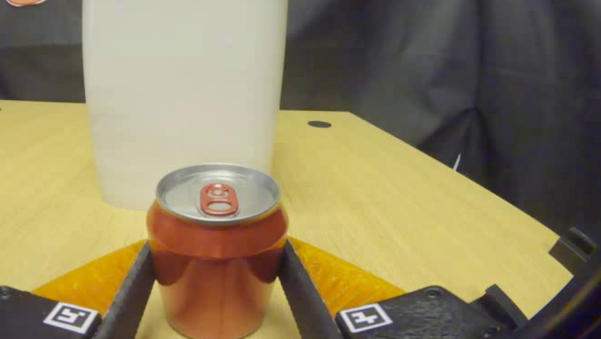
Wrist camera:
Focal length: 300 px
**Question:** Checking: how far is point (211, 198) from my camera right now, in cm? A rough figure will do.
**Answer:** approx. 12 cm

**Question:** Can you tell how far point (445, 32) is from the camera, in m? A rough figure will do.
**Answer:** approx. 0.69 m

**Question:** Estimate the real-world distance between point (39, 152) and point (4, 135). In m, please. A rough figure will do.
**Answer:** approx. 0.16 m

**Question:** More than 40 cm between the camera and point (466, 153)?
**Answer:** yes

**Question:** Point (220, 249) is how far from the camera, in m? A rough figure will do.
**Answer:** approx. 0.11 m

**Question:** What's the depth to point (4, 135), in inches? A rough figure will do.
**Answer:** approx. 13 in

